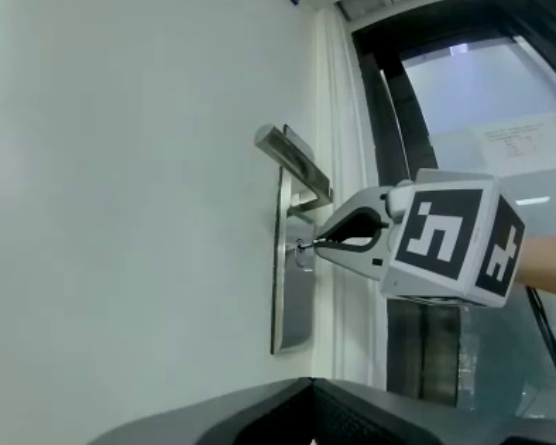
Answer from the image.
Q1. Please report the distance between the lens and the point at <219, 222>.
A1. Maybe 212mm.

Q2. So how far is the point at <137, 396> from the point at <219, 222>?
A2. My estimate is 163mm.

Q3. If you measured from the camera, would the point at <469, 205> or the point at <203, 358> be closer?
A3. That's the point at <469, 205>.

